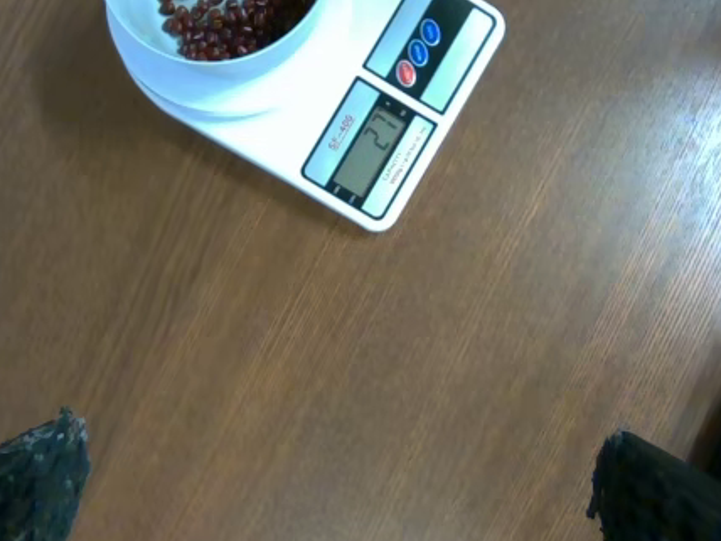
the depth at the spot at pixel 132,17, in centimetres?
27.4 centimetres
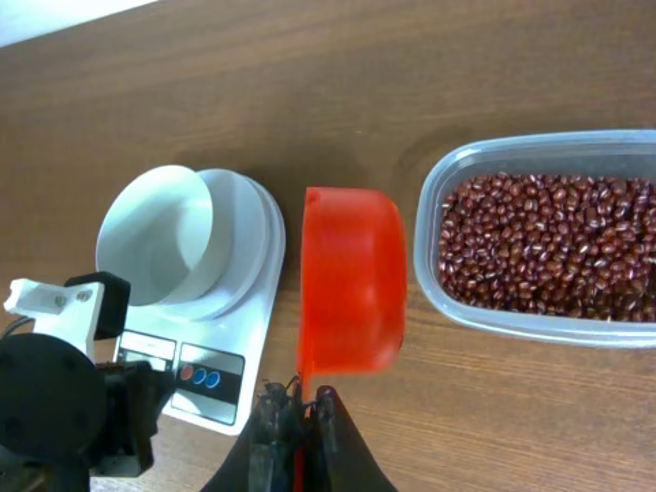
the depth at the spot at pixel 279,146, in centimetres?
44.2 centimetres
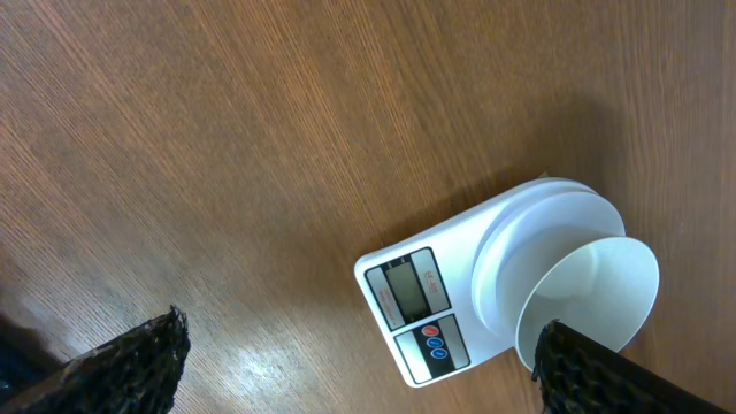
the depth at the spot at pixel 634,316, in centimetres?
28.8 centimetres
